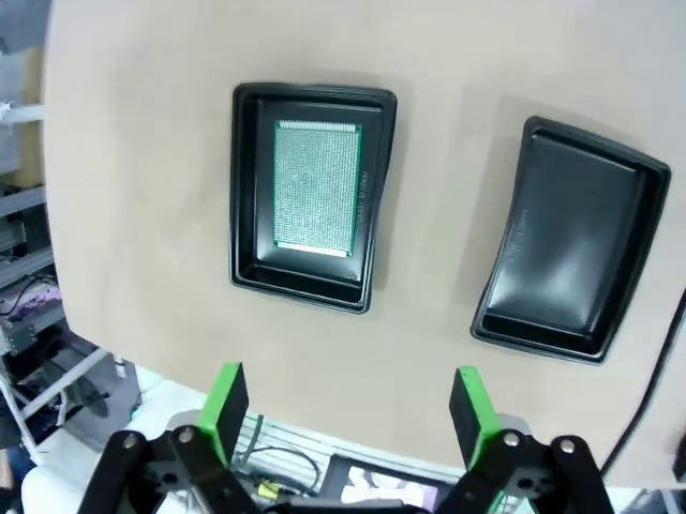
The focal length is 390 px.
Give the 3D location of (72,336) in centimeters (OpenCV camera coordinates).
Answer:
(-173.4, 44.3, 201.2)

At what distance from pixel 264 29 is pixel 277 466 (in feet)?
2.48

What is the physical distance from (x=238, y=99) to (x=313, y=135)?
74 millimetres

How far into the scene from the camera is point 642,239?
0.830ft

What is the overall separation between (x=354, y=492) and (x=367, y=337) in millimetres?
391

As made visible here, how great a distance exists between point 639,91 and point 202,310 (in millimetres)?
504

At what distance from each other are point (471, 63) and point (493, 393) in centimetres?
31.6

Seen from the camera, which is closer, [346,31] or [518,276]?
[346,31]

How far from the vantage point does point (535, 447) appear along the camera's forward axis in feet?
0.29

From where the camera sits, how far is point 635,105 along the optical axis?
0.773 ft

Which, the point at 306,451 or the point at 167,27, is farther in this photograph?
the point at 306,451

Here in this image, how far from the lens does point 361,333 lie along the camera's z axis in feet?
1.25

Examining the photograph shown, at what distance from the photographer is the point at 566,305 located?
0.31 m

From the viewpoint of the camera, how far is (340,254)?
0.36m

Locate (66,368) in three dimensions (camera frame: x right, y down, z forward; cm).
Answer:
(-194.8, 71.5, 215.7)

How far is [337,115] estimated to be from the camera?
0.31m

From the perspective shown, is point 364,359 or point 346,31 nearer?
point 346,31

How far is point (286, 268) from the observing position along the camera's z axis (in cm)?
37.7

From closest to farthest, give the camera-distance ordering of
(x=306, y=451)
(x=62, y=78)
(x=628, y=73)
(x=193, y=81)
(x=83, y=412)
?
(x=628, y=73), (x=193, y=81), (x=62, y=78), (x=306, y=451), (x=83, y=412)

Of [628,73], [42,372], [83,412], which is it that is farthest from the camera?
[83,412]

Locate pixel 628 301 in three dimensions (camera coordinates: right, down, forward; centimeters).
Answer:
(24.8, 2.9, 26.7)

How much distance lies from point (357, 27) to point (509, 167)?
0.569 feet

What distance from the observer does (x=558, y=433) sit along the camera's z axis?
360 millimetres
